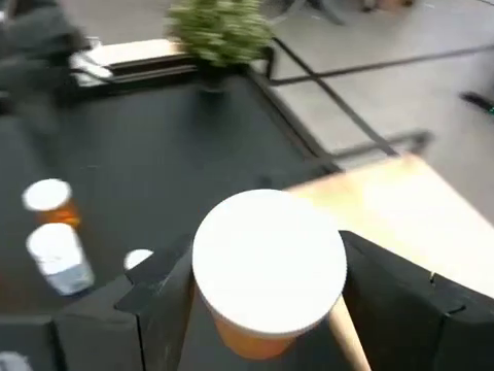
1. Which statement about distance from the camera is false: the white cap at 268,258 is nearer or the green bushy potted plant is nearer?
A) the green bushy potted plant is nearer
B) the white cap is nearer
A) the green bushy potted plant is nearer
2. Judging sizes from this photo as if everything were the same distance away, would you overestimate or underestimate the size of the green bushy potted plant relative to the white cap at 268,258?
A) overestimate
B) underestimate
B) underestimate
